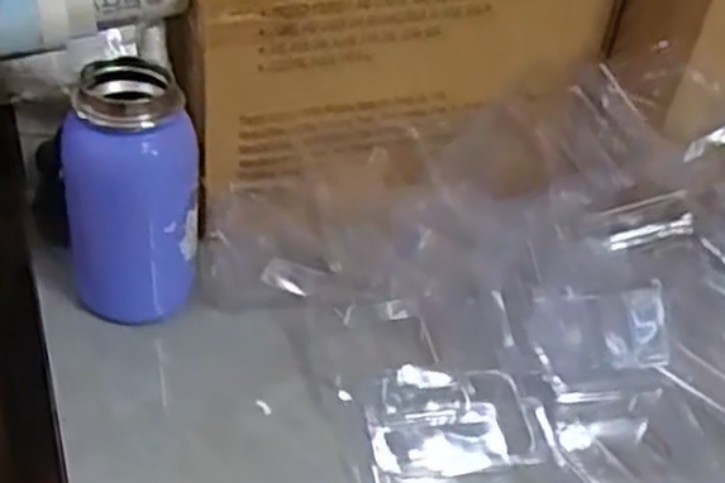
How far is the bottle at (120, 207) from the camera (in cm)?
54.4
